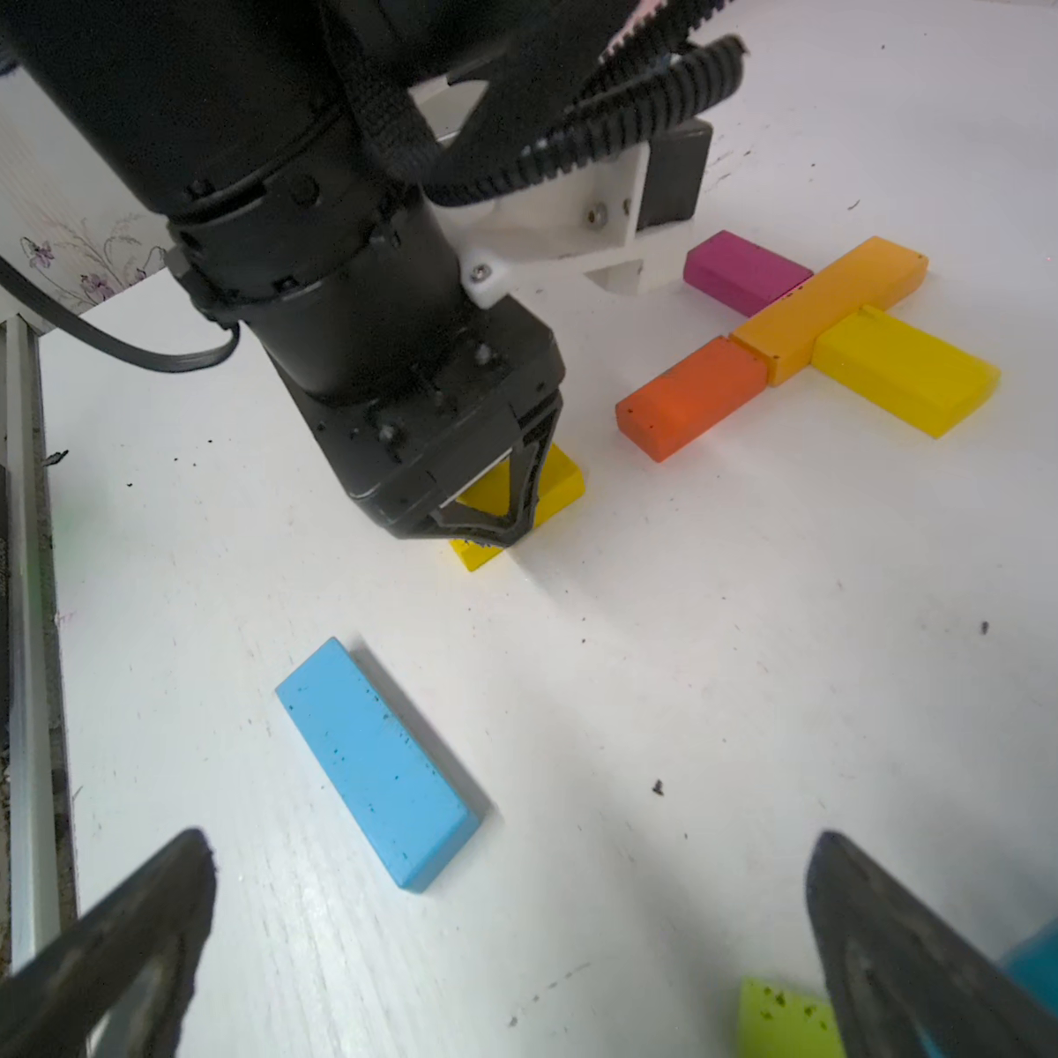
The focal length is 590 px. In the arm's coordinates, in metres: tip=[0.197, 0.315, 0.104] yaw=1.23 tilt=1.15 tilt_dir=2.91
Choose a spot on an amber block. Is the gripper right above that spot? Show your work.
Amber block: at (828, 307)
Where the gripper would land: (579, 939)
Gap right in the image ~ 0.132 m
Gap up in the image ~ 0.219 m
Image right, in the arm's axes = (cos(yaw), sin(yaw)) = (cos(1.23), sin(1.23)) = (0.334, 0.942)
Image up, in the arm's axes = (-sin(yaw), cos(yaw)) = (-0.942, 0.334)
Move = gap right * image right + gap up * image up = 0.132 * (0.334, 0.942) + 0.219 * (-0.942, 0.334) = (-0.162, 0.197) m
Target = tip + move = (0.197, 0.315) + (-0.162, 0.197) = (0.035, 0.512) m
Distance to move = sqrt((-0.162)**2 + 0.197**2) = 0.255 m
Lined up (within 0.02 m)? 0.255 >= 0.02, so no
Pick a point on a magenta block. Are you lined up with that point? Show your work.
Magenta block: at (740, 270)
Where the gripper would land: (579, 939)
Gap right in the image ~ 0.104 m
Gap up in the image ~ 0.260 m
Image right, in the arm's axes = (cos(yaw), sin(yaw)) = (cos(1.23), sin(1.23)) = (0.334, 0.942)
Image up, in the arm's axes = (-sin(yaw), cos(yaw)) = (-0.942, 0.334)
Move = gap right * image right + gap up * image up = 0.104 * (0.334, 0.942) + 0.260 * (-0.942, 0.334) = (-0.210, 0.185) m
Target = tip + move = (0.197, 0.315) + (-0.210, 0.185) = (-0.013, 0.500) m
Distance to move = sqrt((-0.210)**2 + 0.185**2) = 0.280 m
Lined up (within 0.02 m)? 0.280 >= 0.02, so no
